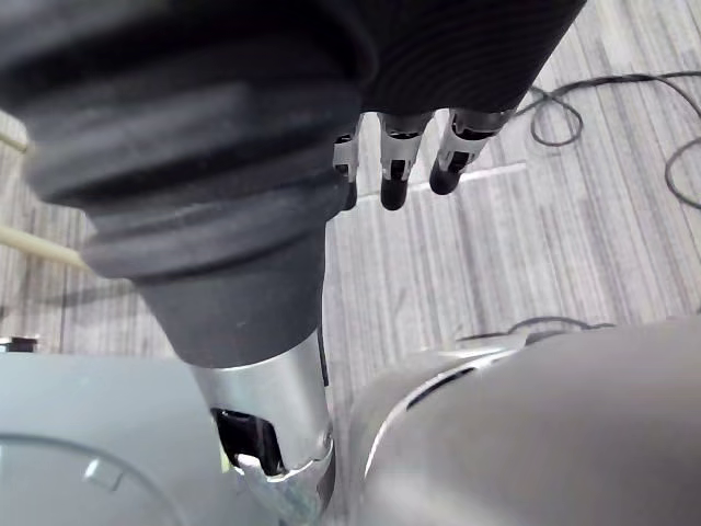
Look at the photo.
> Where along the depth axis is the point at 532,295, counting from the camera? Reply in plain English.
The image puts the point at 532,295 at a depth of 49.0 cm.
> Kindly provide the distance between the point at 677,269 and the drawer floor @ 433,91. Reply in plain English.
I can't see the drawer floor here.
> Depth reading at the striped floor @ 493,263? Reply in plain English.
The estimated depth of the striped floor @ 493,263 from the camera is 51.6 cm.
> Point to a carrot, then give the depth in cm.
This image doesn't seem to have a carrot in it.
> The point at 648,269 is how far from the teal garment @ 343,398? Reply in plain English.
There isn't a teal garment in this view.
